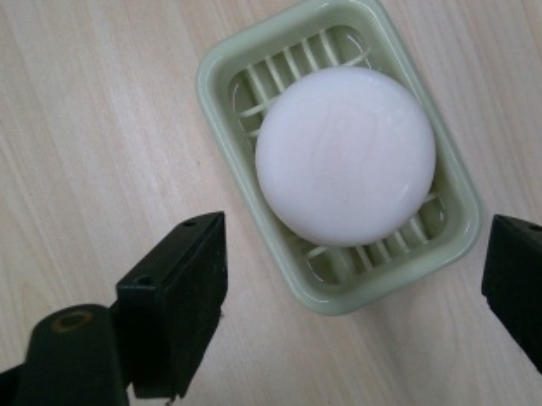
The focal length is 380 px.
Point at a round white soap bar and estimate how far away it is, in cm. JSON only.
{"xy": [346, 156], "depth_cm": 13.0}
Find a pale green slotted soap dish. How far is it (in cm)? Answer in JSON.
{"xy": [213, 78], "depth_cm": 15.3}
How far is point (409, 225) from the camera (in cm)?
16.7
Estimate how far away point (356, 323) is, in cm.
18.3
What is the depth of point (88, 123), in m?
0.186
